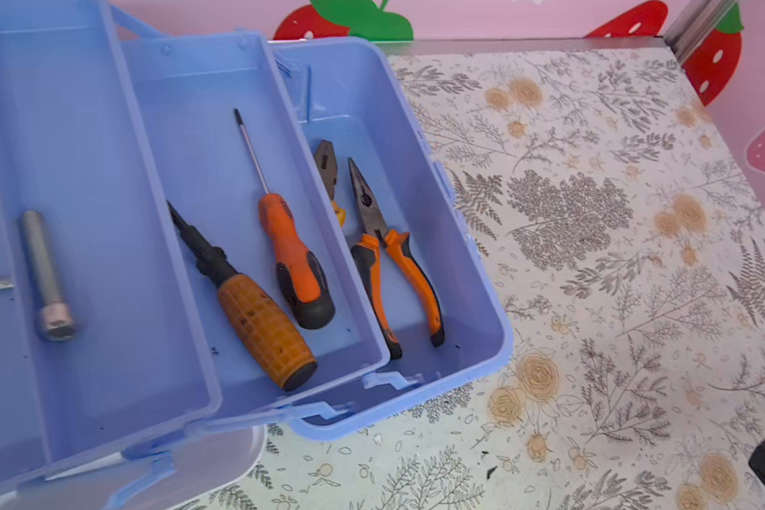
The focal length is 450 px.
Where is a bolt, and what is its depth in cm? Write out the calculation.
Pixel: (47, 275)
Opposite edges: (35, 210), (60, 340)
Apparent size = √((60 − 35)² + (340 − 210)²) = 132 px
Physical size ≈ 6.1 cm
Depth = focal length × physical size / apparent size = 450 × 6.1 / 132 = 20.8 cm
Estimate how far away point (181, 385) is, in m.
0.20
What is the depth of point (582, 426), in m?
0.38
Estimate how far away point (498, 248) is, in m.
0.42
